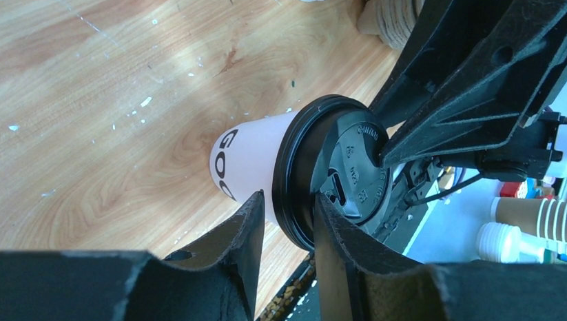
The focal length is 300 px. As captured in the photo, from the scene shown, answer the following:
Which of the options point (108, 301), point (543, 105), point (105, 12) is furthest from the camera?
point (105, 12)

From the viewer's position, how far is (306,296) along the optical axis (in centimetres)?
32.2

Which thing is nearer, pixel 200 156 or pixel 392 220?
pixel 200 156

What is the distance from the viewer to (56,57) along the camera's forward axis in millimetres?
173

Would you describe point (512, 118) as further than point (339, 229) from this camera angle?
Yes

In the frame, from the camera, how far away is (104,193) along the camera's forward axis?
19.4cm

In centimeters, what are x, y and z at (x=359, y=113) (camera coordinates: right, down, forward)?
(4.1, -2.5, 16.0)

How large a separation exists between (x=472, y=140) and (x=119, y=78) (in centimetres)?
22.7

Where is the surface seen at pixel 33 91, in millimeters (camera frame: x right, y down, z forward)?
(-139, -39, 168)

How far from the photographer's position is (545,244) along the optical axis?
617 millimetres

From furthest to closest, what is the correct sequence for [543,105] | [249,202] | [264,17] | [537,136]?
[537,136] → [264,17] → [543,105] → [249,202]

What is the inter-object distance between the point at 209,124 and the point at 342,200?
12.7 cm

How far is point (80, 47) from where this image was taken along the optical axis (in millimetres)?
180

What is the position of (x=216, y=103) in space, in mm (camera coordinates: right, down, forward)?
(-52, -45, 237)

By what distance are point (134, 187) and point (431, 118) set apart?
192mm

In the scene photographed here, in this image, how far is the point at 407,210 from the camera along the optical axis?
0.426m

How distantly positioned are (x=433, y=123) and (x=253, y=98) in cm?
14.8

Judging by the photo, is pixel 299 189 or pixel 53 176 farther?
pixel 53 176

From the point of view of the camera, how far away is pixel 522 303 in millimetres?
30

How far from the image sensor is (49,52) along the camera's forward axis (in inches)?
6.74

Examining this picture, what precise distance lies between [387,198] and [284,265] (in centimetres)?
15.1

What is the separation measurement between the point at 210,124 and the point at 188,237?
0.293ft

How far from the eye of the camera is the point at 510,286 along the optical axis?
1.23 inches
